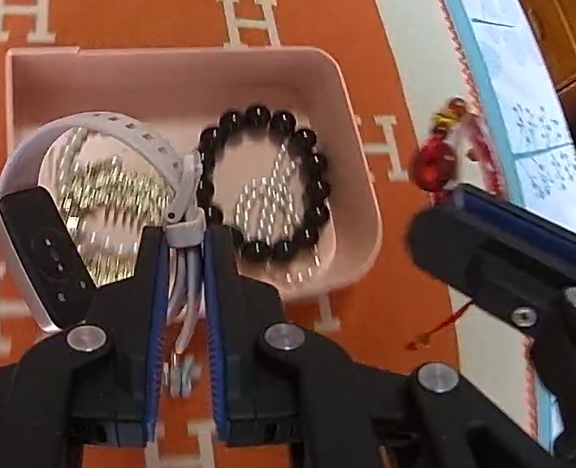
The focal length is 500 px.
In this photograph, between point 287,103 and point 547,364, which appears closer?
point 547,364

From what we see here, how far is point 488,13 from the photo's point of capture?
412mm

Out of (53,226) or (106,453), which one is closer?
(53,226)

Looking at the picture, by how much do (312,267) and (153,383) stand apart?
0.675ft

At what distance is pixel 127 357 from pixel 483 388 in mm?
308

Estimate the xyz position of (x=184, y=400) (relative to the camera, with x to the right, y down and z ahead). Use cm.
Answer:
(-4.9, 8.8, 24.6)

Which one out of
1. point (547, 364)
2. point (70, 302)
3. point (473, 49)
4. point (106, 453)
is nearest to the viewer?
point (547, 364)

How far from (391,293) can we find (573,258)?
0.194m

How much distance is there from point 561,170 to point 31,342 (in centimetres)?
42.9

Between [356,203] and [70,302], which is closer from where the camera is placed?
[70,302]

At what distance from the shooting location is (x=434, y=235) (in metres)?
0.123

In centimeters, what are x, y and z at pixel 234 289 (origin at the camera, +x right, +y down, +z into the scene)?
(-1.0, 1.1, 9.9)

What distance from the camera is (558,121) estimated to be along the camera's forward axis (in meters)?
0.421

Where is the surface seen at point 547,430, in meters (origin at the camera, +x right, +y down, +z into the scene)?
(0.214, 0.171, 0.347)

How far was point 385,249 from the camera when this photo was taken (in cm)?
31.0

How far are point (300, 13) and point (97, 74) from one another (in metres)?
0.161

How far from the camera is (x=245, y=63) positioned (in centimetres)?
25.3

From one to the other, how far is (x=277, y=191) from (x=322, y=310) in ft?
0.241

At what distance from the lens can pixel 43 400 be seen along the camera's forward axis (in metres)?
0.066

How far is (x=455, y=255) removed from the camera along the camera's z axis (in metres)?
0.121

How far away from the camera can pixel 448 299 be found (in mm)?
324

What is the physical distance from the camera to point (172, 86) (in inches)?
9.86

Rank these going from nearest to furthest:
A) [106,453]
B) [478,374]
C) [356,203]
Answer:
[106,453], [356,203], [478,374]
